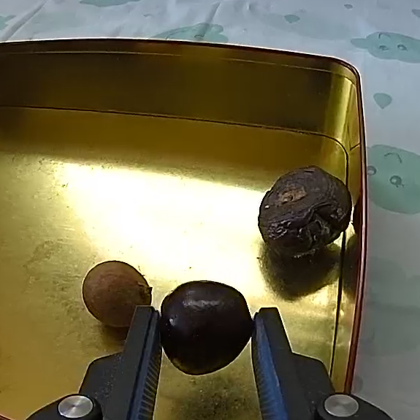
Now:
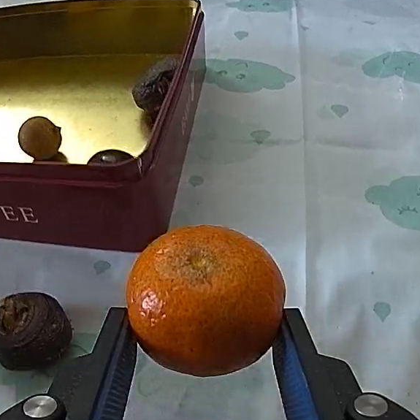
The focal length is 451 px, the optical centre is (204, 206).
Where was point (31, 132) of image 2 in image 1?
[102, 293]
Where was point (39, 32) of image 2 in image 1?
[105, 78]
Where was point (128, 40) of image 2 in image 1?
[237, 105]
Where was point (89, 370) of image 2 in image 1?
on the gripper
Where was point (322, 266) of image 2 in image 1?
out of view
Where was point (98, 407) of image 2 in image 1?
on the gripper
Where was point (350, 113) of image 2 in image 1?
out of view
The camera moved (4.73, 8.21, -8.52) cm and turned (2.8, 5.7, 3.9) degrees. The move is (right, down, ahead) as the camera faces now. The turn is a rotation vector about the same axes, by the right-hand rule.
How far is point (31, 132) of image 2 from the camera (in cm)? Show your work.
Same point in image 1: (102, 293)
Lens distortion: too large to triangulate
Estimated depth ≈ 23.4 cm
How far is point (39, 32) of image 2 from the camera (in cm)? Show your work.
Same point in image 1: (105, 78)
Lens distortion: too large to triangulate
Estimated depth ≈ 31.7 cm
